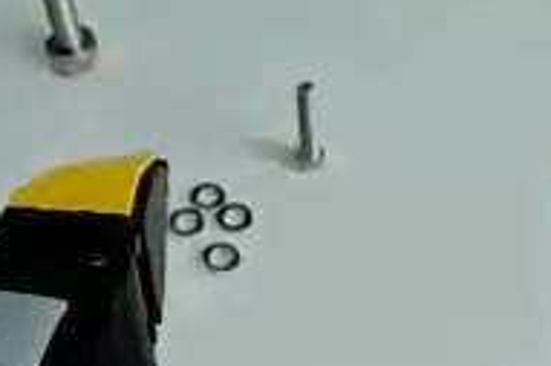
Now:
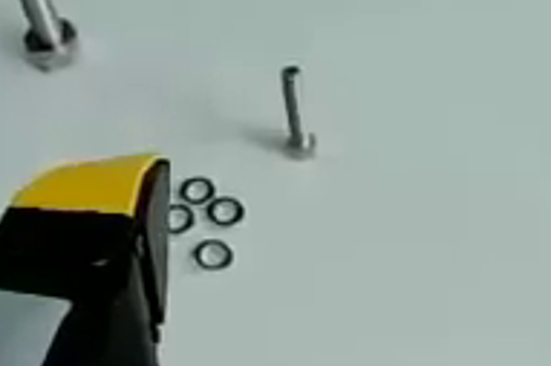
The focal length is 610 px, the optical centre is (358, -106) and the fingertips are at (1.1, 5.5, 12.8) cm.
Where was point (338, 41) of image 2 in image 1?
[350, 62]
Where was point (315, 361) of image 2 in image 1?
[317, 364]
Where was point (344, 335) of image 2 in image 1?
[347, 340]
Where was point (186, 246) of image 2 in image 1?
[194, 248]
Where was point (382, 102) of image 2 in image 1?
[390, 121]
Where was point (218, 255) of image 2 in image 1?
[226, 257]
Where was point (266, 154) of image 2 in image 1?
[276, 164]
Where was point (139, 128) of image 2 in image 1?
[152, 136]
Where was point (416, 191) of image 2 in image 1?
[421, 206]
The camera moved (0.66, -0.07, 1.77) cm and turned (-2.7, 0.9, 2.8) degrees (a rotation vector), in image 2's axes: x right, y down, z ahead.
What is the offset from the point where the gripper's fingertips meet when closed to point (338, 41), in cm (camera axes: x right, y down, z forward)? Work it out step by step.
Same point in image 1: (350, 62)
Lens distortion: too large to triangulate
Depth ≈ 39.0 cm
Right of the camera ≈ -1.3 cm
Down from the camera ≈ 9.6 cm
Offset = (right, down, depth) − fingertips = (-1.3, 9.6, 39.0) − (1.1, 5.5, 12.8) = (-2.4, 4.1, 26.2) cm
If I closed now, would that point be between the fingertips? no
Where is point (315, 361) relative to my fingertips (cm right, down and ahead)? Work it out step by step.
Same point in image 1: (317, 364)
Lens distortion: large, but it mostly cancels out here
Corrected for the turn = (317, 364) rotated by (2.7, -0.9, -2.8) degrees = (330, 322)
Parallax in y = 322 − 361 = -39 px
Pixels from centre = 322 − (-106) = 428 px
Depth = (focal length × move down − pixels from centre × move ahead) / parallax = (610 × (-0.07) − 428 × 1.77) / (-39) = (-42.7 − 757.56) / (-39) = -800.26 / (-39) = 20.5 cm
Right of the camera ≈ -1.9 cm
Down from the camera ≈ 20.2 cm
Offset = (right, down, depth) − fingertips = (-1.9, 20.2, 20.5) − (1.1, 5.5, 12.8) = (-3.0, 14.7, 7.7) cm
If I closed now, would that point be between the fingertips? no
